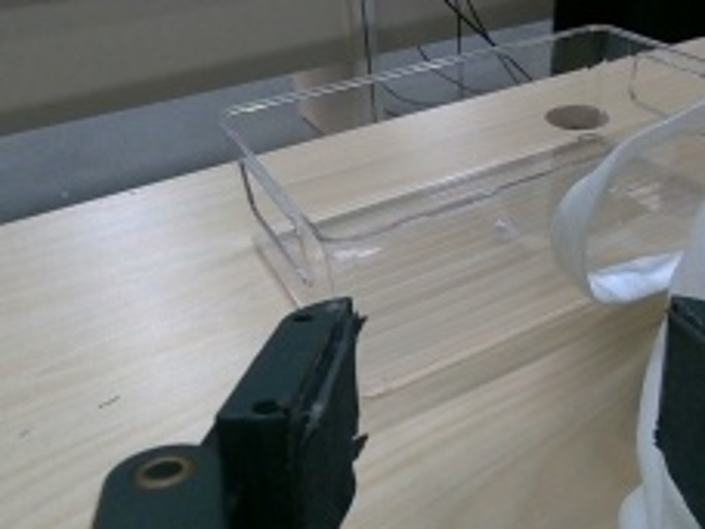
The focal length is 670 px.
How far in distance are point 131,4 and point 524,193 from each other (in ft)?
4.643

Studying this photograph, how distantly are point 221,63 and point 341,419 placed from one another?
1.627 m

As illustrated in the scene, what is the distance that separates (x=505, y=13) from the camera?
5.663ft

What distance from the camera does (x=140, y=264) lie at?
0.399m

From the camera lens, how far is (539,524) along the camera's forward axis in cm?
22.4

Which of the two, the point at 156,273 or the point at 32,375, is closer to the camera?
the point at 32,375

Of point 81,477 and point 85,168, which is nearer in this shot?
point 81,477

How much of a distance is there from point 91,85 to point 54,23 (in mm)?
133

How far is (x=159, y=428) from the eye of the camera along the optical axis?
29.0cm

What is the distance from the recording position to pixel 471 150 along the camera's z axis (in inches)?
18.58

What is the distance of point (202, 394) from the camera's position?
30.2 cm

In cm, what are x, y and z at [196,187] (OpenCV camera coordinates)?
(-10.1, -5.1, 47.3)

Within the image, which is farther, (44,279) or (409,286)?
(44,279)

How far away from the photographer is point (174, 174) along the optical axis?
2.054 m

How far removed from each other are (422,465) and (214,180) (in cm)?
28.5

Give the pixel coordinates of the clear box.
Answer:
(483, 177)

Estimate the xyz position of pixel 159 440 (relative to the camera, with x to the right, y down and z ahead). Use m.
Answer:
(-0.077, 0.072, 0.284)

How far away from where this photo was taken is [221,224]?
426 mm
